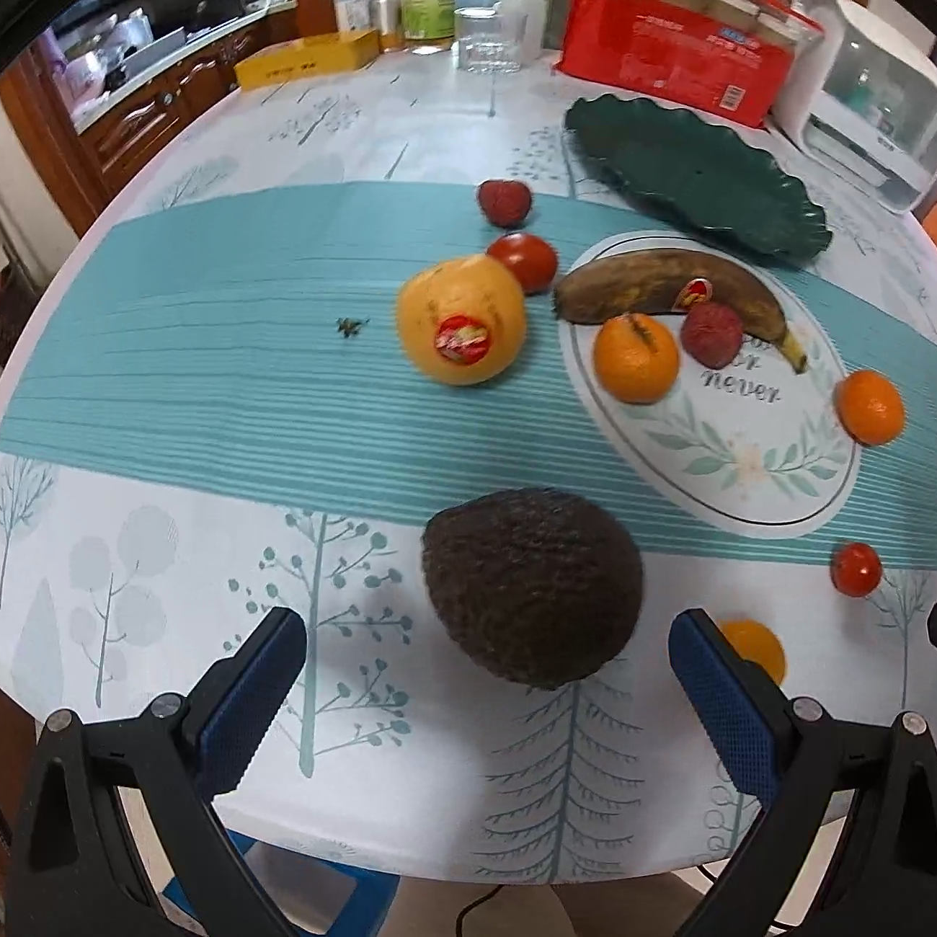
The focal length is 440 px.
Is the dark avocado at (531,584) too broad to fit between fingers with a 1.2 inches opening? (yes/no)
yes
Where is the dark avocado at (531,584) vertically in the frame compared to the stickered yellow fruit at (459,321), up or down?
down
